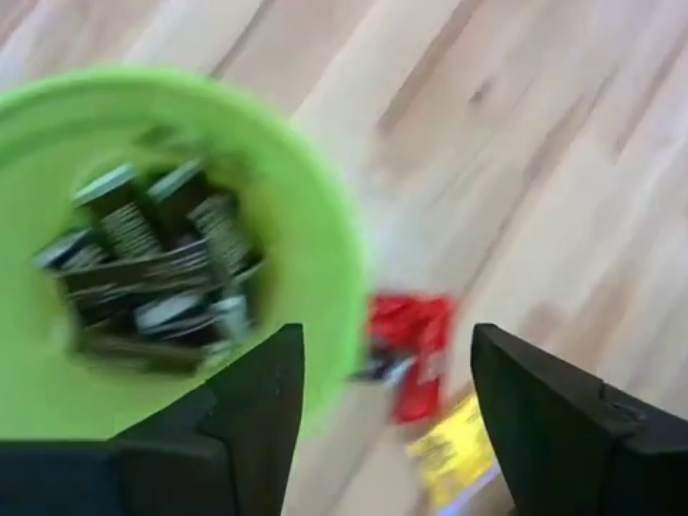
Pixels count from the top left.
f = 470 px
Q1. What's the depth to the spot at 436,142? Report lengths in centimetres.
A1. 30.8cm.

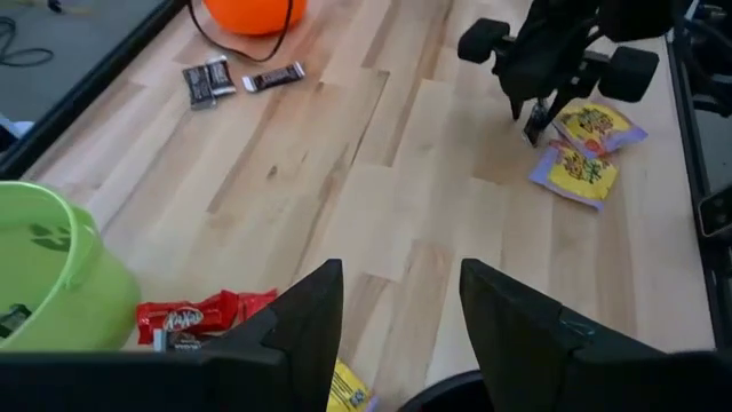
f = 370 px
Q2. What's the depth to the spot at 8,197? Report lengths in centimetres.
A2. 28.7cm.

